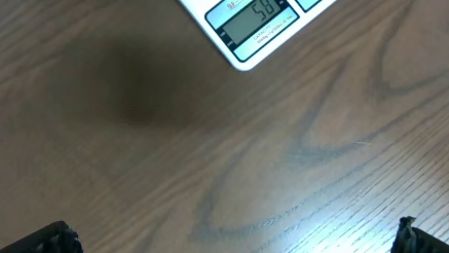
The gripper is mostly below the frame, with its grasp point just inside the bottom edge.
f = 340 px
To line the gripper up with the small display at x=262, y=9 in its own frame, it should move 23 mm right and 36 mm up.
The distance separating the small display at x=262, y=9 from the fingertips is 247 mm.
